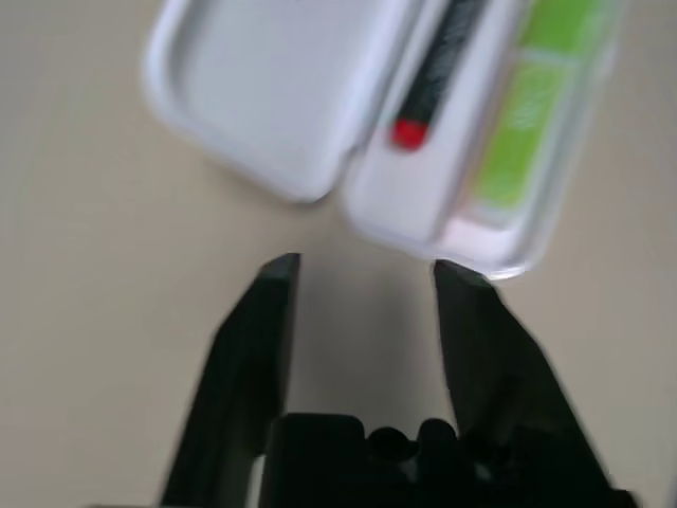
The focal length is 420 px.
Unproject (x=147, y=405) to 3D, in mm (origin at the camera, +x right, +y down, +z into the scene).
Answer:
(-86, 68, 188)

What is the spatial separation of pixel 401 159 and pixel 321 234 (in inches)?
1.91

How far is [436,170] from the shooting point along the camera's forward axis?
182mm

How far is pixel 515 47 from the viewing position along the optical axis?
0.180 m

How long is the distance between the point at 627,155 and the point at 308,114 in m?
0.133

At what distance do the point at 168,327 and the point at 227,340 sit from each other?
12.5cm

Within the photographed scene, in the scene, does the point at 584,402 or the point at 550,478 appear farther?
the point at 584,402

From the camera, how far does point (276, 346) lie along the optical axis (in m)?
0.081

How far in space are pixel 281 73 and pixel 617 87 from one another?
0.469 feet

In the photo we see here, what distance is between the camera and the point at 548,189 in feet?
0.571

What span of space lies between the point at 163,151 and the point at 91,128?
0.047 metres

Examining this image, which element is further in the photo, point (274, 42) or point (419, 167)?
point (419, 167)

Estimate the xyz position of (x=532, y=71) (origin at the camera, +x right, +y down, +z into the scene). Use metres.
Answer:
(0.081, -0.077, 0.174)

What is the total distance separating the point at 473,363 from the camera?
94 millimetres

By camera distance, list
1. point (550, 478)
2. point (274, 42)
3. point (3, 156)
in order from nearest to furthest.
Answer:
point (550, 478) → point (274, 42) → point (3, 156)

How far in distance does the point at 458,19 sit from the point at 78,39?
0.670ft

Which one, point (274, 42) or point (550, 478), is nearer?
point (550, 478)

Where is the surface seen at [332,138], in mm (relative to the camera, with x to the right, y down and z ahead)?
(-3, -50, 176)

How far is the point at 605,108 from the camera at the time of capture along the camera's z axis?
0.177 m

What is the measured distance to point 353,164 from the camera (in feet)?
0.609

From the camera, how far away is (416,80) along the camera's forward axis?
18.0 centimetres

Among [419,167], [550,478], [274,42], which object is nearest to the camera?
[550,478]

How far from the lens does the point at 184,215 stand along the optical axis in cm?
20.1
